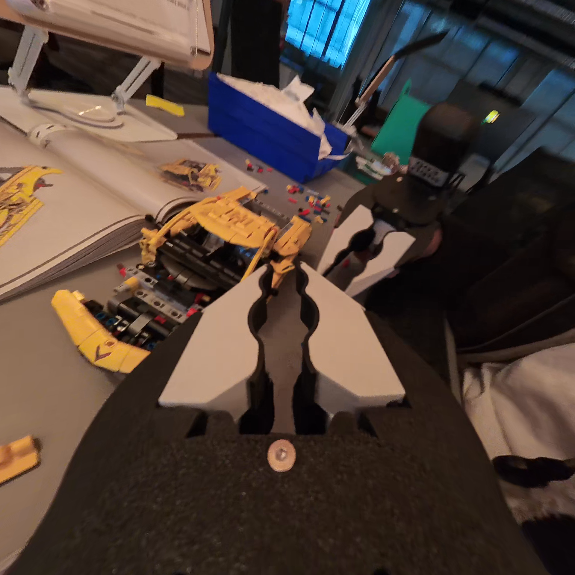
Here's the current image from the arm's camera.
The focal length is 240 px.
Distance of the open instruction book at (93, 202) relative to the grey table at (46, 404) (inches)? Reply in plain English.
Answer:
Approximately 6.9 inches.
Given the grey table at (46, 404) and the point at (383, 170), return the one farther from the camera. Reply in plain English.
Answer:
It's the point at (383, 170).
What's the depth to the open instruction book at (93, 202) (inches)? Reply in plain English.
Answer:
I'd estimate 8.8 inches.
